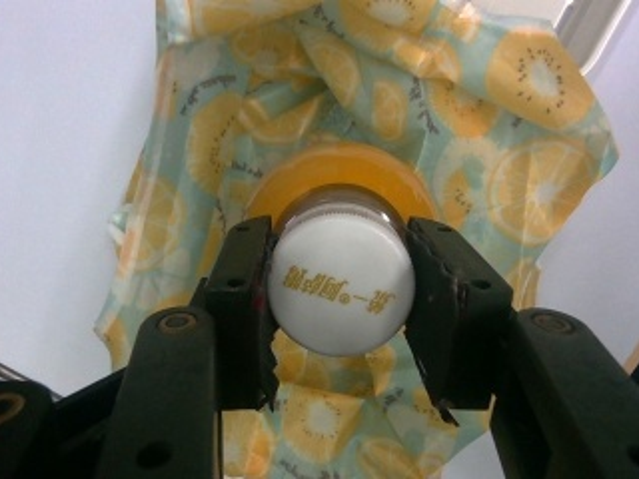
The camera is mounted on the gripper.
Operator: What depth would a depth sensor at the camera report for the spot at <200, 136>, in centimetres? Leave out the unit.
Robot: 18.8
Operator: Find the distance between the spot at <182, 202> and the camera. (in centimetres) Leave out the unit.
Robot: 19.5
Operator: Which of the spot at <536, 382> and the spot at <390, 36> is the camera farther from?
Robot: spot at <390, 36>
Operator: What depth does the camera see the spot at <490, 254> at, in centimetres? Leave out the unit.
Robot: 22.3
Operator: So which is further, the spot at <252, 370> or the spot at <636, 260>?
Robot: spot at <636, 260>
